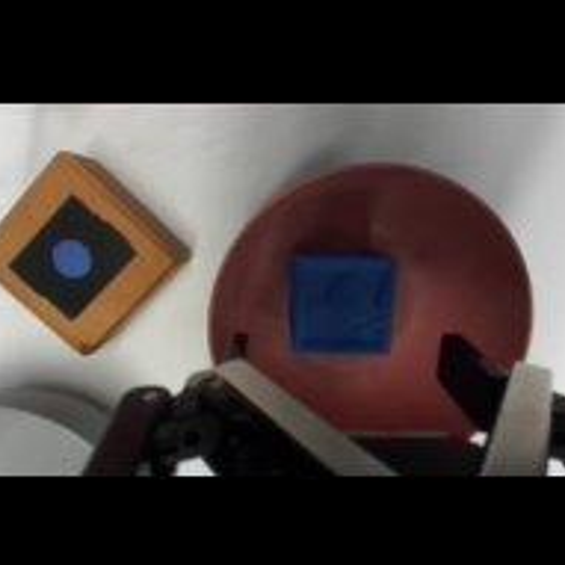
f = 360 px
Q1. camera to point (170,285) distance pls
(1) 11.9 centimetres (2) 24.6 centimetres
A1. (2)

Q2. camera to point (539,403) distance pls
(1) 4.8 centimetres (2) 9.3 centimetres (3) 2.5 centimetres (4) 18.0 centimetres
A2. (2)

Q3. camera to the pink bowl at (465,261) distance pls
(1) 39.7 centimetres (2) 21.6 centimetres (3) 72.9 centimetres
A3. (2)

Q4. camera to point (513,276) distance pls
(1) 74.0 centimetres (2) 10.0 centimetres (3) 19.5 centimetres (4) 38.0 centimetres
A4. (3)

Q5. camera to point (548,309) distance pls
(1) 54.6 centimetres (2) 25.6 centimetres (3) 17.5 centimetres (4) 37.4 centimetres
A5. (2)

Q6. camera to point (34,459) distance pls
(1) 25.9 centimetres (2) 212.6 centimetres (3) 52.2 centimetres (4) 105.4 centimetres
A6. (1)

